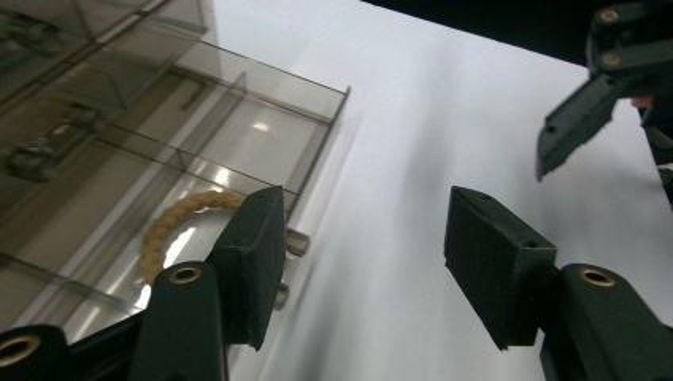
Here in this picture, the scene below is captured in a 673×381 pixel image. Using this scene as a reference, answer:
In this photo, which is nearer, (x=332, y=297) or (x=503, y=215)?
(x=503, y=215)

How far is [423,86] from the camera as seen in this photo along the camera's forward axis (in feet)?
0.867

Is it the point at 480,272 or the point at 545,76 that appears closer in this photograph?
the point at 480,272

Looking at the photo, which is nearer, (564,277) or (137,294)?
(564,277)

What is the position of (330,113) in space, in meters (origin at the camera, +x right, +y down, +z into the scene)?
(-0.004, -0.050, 0.223)

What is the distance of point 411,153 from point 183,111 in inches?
5.67

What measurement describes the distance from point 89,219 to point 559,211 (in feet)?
0.851

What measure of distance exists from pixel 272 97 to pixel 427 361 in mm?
177

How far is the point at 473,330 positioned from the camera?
160 mm

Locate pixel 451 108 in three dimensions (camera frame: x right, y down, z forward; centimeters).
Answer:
(8.5, -6.1, 25.4)

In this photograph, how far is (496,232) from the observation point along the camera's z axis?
0.239 ft

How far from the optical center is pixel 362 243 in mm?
177

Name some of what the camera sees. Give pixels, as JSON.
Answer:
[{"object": "small clear knob", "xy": [294, 240]}]

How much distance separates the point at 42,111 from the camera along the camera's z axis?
0.117 meters

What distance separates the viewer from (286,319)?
14.9 centimetres

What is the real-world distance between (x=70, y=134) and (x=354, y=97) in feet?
0.552

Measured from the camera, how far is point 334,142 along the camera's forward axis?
0.706 feet

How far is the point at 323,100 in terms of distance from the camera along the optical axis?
0.217 meters
